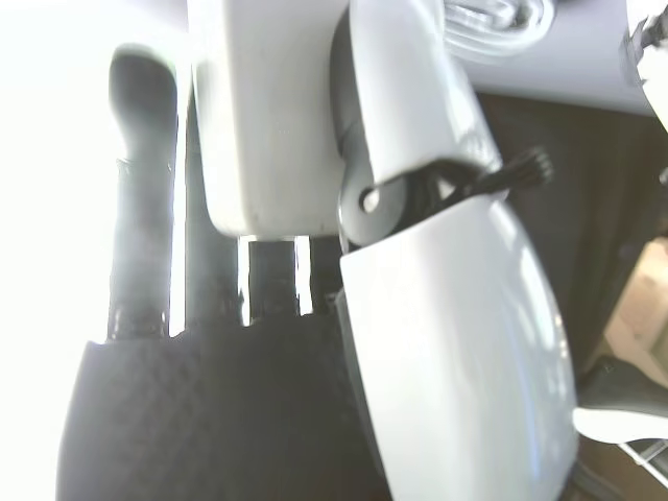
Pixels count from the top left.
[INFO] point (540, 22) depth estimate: 258 mm
